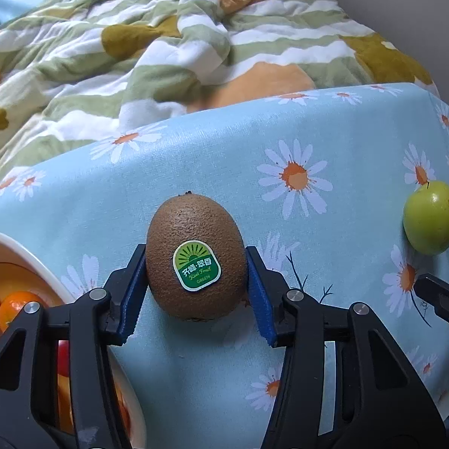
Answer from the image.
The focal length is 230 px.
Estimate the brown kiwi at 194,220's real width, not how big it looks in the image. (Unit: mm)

46 mm

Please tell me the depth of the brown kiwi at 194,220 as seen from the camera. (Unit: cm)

10.4 cm

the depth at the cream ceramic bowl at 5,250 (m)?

0.101 m

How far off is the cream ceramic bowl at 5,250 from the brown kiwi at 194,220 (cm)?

11.7 cm

